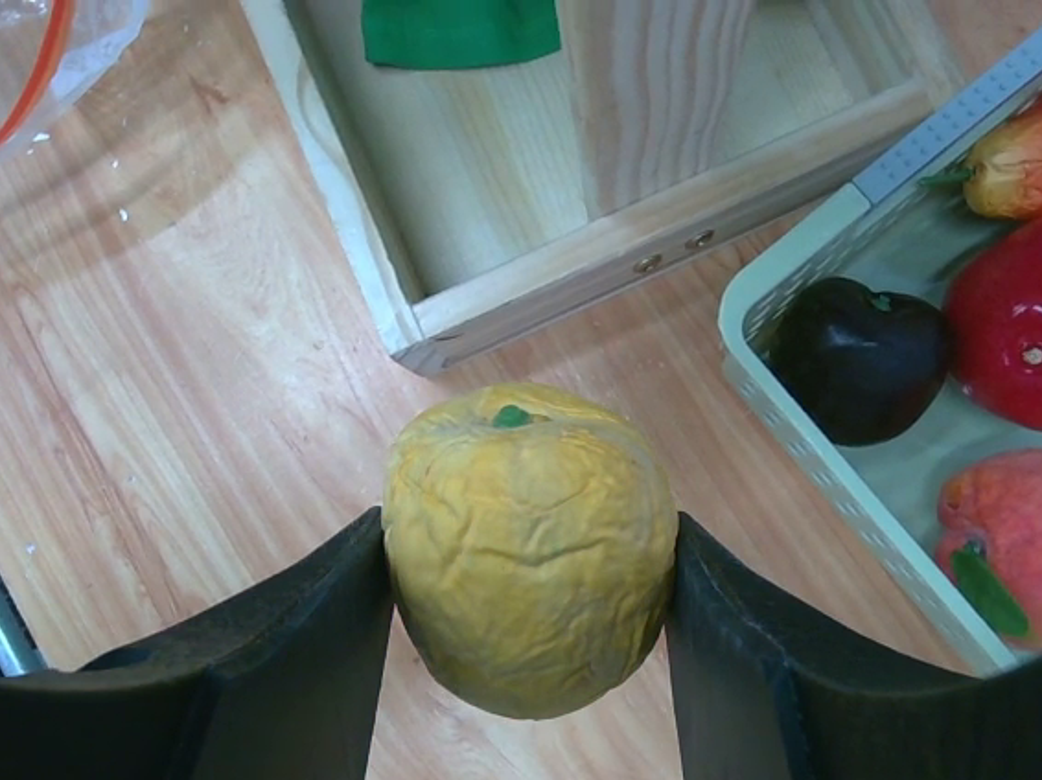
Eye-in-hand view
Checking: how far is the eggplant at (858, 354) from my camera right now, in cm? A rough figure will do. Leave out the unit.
25
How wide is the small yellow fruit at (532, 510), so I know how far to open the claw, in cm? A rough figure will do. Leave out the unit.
5
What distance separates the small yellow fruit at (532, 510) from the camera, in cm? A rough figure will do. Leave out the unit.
11
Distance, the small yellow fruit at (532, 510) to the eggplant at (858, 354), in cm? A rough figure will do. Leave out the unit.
18
